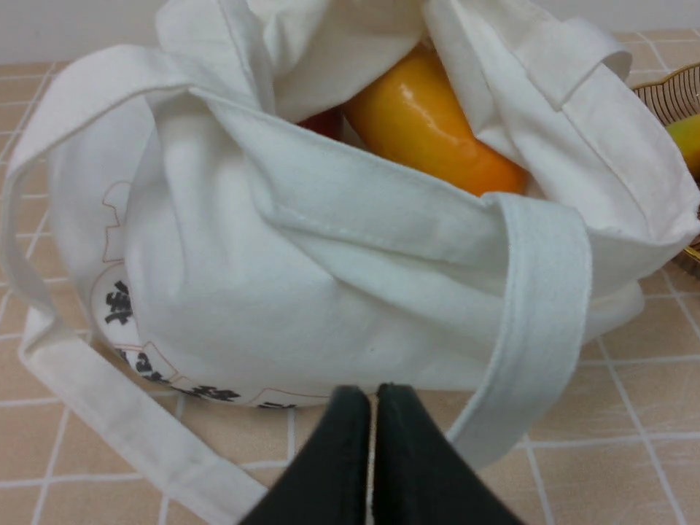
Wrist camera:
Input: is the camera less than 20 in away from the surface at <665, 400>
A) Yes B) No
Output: A
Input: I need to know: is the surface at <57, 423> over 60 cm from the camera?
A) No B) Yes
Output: A
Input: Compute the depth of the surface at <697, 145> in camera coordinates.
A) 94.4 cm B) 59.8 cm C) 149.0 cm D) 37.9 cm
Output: D
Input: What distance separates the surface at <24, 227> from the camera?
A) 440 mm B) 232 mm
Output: A
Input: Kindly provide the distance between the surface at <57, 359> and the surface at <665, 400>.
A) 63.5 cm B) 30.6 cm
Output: B
